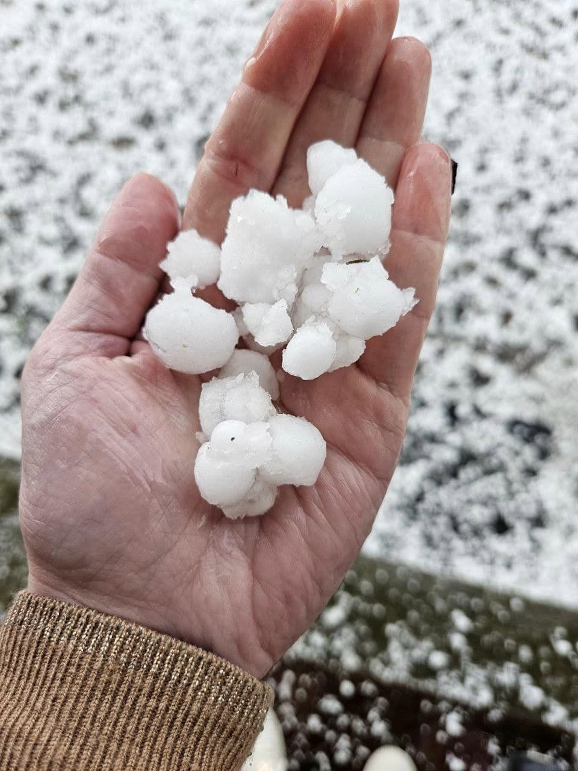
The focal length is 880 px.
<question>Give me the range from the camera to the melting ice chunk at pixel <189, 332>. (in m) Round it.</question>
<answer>Maybe 0.21 m.</answer>
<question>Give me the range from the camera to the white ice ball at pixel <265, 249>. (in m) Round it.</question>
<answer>Maybe 0.21 m.</answer>
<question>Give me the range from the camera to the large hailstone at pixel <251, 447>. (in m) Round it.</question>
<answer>Maybe 0.20 m.</answer>
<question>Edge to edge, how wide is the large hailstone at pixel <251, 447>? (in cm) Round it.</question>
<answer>Probably around 3 cm.</answer>
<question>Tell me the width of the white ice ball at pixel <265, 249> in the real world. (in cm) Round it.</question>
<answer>Something like 3 cm.</answer>
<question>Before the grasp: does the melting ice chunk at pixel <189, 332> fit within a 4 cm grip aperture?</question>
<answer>yes</answer>
